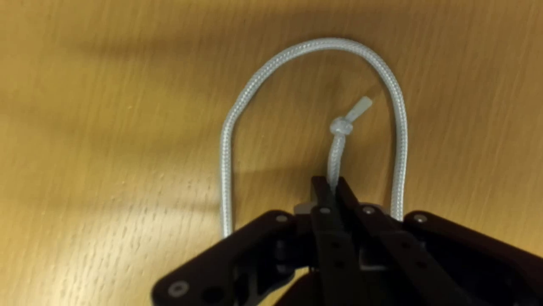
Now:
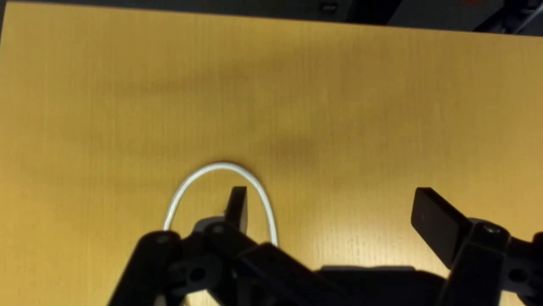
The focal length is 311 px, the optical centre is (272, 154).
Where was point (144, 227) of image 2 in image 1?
[185, 110]
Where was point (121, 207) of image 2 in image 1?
[153, 66]
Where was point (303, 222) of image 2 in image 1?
[444, 170]
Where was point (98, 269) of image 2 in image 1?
[90, 158]
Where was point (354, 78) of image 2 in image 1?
out of view
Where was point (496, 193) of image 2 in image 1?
out of view
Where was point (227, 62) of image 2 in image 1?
out of view
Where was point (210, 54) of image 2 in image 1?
out of view
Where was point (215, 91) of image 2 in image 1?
out of view
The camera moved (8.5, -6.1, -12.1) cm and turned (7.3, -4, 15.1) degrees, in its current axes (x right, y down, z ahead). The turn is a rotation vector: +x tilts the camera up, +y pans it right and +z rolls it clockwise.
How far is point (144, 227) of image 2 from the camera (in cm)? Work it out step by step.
Same point in image 1: (185, 110)
Lens distortion: small
With the camera's turn undone = (185, 110) rotated by (-7.3, 4, -15.1) degrees = (205, 171)
Shift in x = 205 - 144 = 61 px
Pixels from centre = 205 - 272 = -67 px
Depth = (focal length × move right - pixels from centre × move ahead) / shift = (311 × 8.5 - (-67) × (-12.1)) / 61 = (2643.5 - 810.7) / 61 = 1832.8 / 61 = 30.0 cm
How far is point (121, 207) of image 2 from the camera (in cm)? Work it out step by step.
Same point in image 1: (153, 66)
Lens distortion: small
With the camera's turn undone = (153, 66) rotated by (-7.3, 4, -15.1) degrees = (167, 138)
Shift in y = 138 - 207 = -69 px
Pixels from centre = 138 - 154 = -16 px
Depth = (focal length × move down - pixels from centre × move ahead) / shift = (311 × (-6.1) - (-16) × (-12.1)) / (-69) = (-1897.1 - 193.6) / (-69) = -2090.7 / (-69) = 30.3 cm
